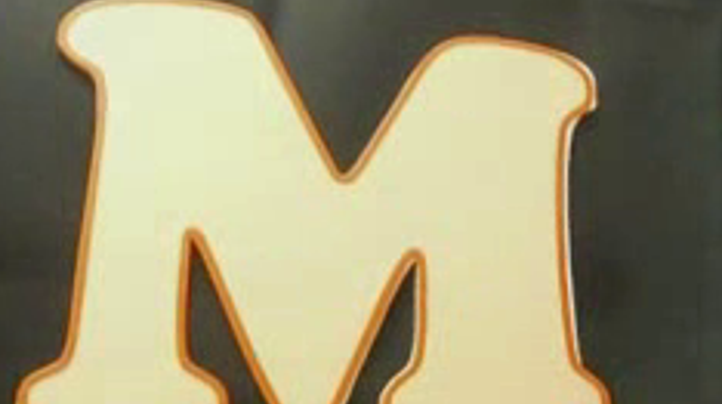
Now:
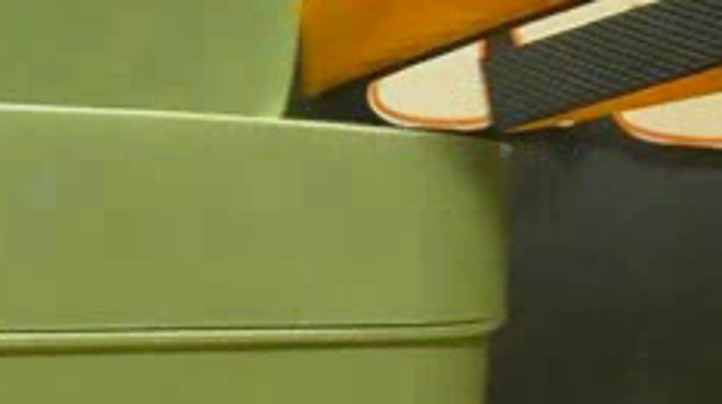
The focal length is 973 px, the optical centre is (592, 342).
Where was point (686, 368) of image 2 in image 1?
out of view
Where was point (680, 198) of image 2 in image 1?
out of view
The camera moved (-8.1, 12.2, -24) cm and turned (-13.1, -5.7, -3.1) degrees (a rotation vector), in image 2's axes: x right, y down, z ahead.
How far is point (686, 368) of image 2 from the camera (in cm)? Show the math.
In image 1: out of view, so can't triangulate
Depth by eye ≈ 81.3 cm
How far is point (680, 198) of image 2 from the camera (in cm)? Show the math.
In image 1: out of view, so can't triangulate
Depth by eye ≈ 79.1 cm
